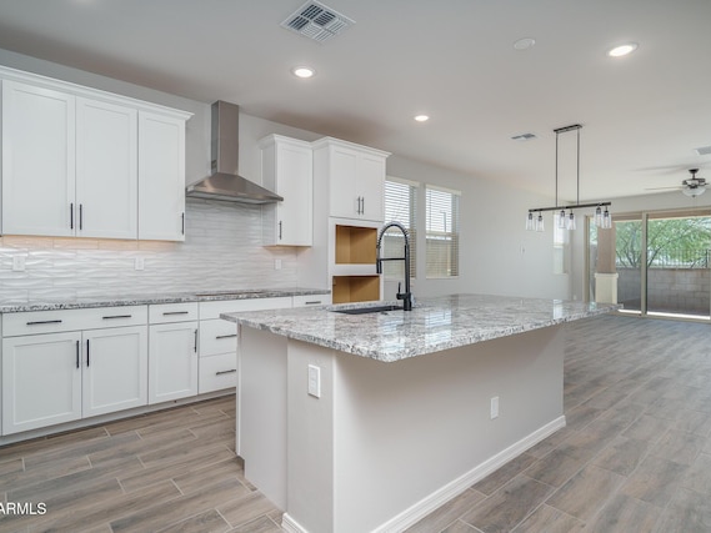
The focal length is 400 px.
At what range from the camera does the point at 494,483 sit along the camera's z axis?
217 cm

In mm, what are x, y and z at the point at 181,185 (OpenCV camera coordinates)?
(-1498, -701, 3430)

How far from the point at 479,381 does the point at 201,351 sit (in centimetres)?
225

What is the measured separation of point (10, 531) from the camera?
174cm

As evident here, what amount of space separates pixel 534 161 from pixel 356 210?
126 inches

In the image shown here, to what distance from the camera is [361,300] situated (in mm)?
4660

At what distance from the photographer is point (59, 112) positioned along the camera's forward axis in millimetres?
2834

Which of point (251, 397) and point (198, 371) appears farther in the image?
point (198, 371)

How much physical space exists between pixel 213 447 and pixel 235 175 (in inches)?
93.9

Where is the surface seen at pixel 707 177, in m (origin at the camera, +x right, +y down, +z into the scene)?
(5.99, -1.51, 6.74)

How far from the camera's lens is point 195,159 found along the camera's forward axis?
12.3 feet

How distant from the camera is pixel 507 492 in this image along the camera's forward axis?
82.1 inches

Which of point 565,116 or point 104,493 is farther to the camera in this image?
point 565,116

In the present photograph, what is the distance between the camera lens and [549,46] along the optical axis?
2744mm

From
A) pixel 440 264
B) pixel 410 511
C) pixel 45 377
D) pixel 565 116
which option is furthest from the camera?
pixel 440 264

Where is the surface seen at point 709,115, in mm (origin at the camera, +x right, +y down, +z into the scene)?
(3545, -1515, 3977)

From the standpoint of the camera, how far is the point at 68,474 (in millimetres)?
2219

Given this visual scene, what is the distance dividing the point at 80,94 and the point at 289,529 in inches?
125

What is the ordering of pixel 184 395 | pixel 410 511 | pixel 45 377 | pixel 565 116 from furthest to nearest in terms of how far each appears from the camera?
pixel 565 116
pixel 184 395
pixel 45 377
pixel 410 511

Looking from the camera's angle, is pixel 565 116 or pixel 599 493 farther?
pixel 565 116

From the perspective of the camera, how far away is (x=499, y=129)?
448cm

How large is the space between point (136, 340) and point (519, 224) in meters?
7.02

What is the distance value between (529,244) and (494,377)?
648cm
